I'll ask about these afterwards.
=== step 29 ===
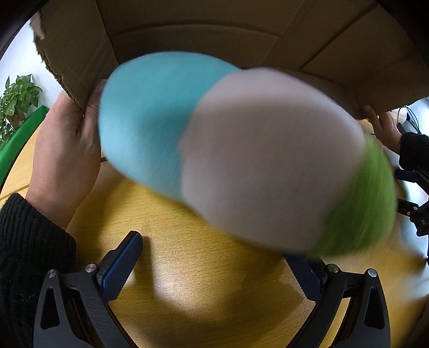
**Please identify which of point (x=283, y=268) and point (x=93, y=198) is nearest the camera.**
Point (x=283, y=268)

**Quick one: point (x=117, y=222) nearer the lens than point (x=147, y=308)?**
No

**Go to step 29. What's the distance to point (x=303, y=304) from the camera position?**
3.3 in

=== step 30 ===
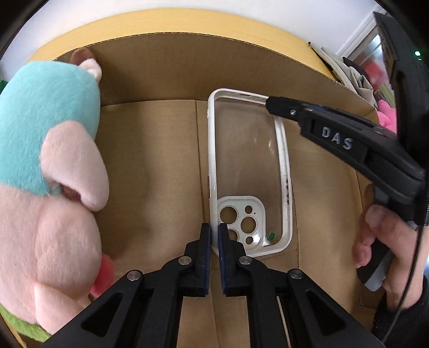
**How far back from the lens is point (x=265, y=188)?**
6.0 in

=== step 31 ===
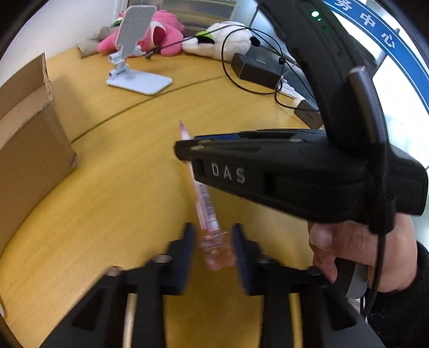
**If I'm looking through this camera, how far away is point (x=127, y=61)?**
10.4 in

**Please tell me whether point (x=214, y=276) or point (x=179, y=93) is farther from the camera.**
Point (x=179, y=93)

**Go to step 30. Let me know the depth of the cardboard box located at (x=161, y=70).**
4.8 in

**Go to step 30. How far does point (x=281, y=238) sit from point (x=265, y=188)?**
2.0 in

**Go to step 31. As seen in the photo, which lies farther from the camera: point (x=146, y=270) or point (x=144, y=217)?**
Point (x=144, y=217)

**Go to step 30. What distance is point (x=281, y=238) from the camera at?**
5.6 in

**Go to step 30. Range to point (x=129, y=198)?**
4.9 in

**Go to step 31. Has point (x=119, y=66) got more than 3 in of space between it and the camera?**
Yes

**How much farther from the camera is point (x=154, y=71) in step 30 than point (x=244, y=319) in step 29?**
1.6 in

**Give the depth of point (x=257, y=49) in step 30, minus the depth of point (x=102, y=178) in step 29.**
-1.0 in

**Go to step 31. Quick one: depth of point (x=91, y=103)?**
6.8 in

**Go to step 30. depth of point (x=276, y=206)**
6.0 in

